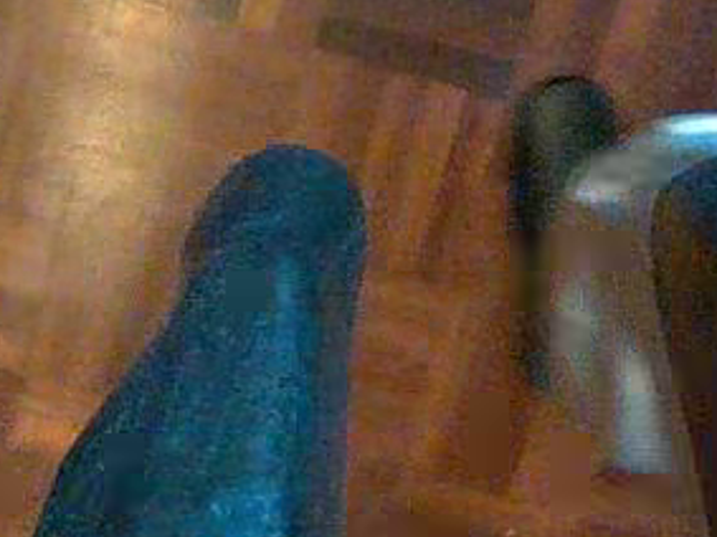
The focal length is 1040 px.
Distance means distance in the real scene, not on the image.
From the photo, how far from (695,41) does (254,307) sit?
2.007 ft

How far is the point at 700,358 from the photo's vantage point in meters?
0.093

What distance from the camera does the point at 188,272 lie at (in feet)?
0.269

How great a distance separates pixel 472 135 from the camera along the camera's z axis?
2.121ft

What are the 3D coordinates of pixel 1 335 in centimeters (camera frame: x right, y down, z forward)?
(-23.4, 4.2, 69.7)

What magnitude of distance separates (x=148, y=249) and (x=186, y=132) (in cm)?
8.0

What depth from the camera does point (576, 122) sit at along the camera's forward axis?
2.005 ft

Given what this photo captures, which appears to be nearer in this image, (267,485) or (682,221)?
(267,485)

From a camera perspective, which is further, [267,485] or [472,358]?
[472,358]

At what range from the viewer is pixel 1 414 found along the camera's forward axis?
2.334ft

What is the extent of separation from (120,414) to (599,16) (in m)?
0.605

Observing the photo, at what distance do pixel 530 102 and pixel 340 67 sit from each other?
122mm

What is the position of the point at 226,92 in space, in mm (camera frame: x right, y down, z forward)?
(-84, -112, 649)

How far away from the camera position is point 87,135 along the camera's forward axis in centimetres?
66.1

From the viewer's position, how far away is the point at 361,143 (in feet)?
2.139

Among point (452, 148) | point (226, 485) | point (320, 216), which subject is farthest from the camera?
point (452, 148)

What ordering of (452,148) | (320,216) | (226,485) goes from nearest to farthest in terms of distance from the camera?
1. (226,485)
2. (320,216)
3. (452,148)

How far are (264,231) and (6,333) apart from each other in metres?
0.654

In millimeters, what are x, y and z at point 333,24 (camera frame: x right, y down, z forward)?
(-17, -154, 635)

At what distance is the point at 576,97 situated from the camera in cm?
61.9

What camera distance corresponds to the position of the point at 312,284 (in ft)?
0.254

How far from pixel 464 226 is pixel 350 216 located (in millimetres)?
571

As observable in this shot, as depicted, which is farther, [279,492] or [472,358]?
[472,358]
